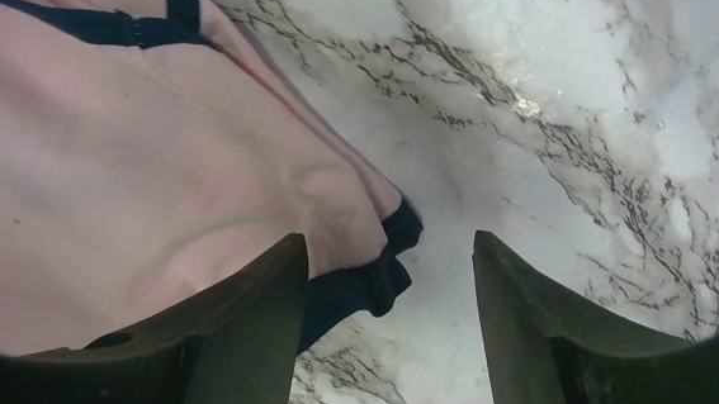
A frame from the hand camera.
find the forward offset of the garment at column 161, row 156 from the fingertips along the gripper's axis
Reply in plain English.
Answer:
The axial distance from the jaws to the garment is 2 cm.
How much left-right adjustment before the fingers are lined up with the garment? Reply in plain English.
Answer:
Taken left-right from the claw, the garment is located 7 cm to the left.
